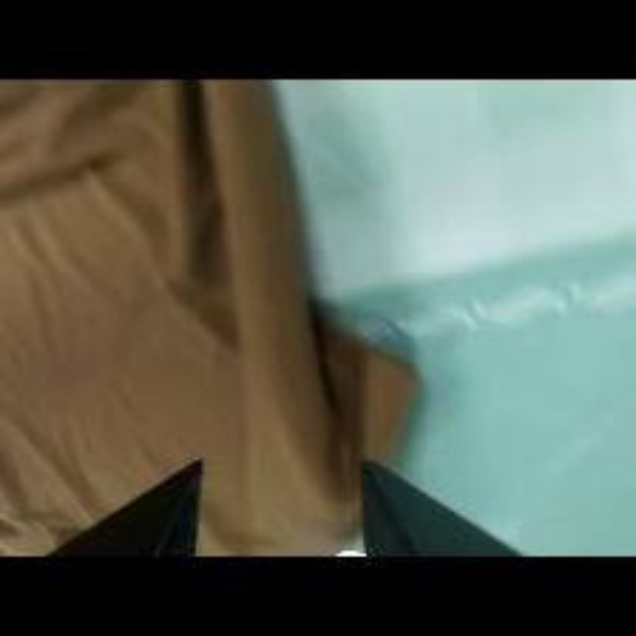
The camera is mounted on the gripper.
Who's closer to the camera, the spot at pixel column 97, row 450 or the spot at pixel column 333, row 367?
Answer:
The spot at pixel column 333, row 367
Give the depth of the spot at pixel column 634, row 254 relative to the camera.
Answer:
210 millimeters
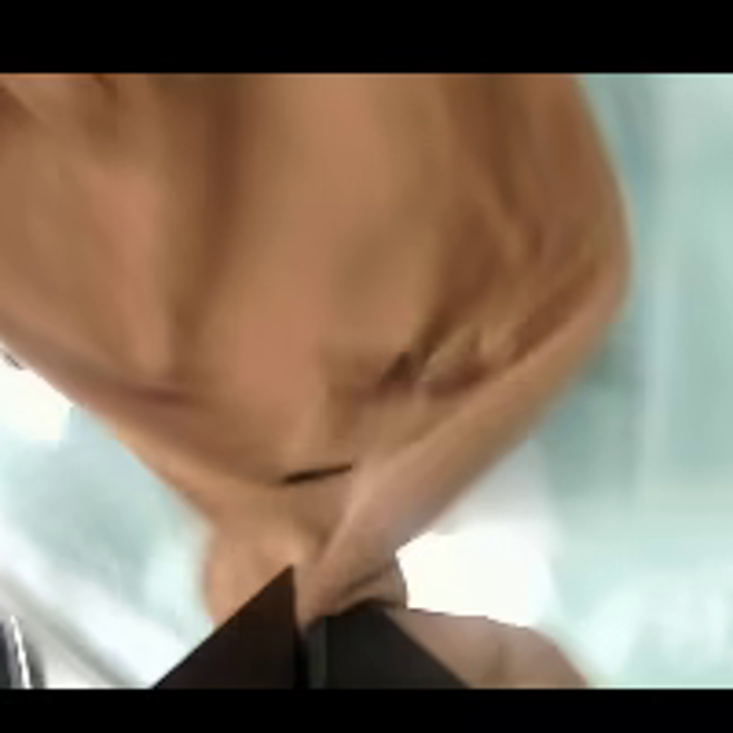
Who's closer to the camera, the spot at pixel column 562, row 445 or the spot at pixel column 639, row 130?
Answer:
The spot at pixel column 639, row 130
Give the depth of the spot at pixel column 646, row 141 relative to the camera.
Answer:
220 millimeters
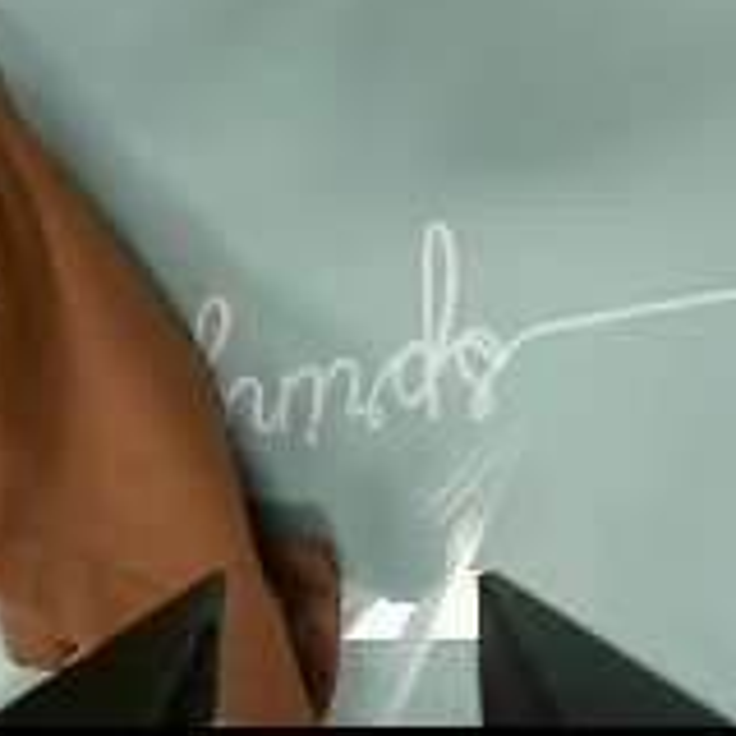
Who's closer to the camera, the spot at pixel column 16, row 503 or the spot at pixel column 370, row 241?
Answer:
The spot at pixel column 370, row 241
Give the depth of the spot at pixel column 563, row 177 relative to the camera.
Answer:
218 millimeters
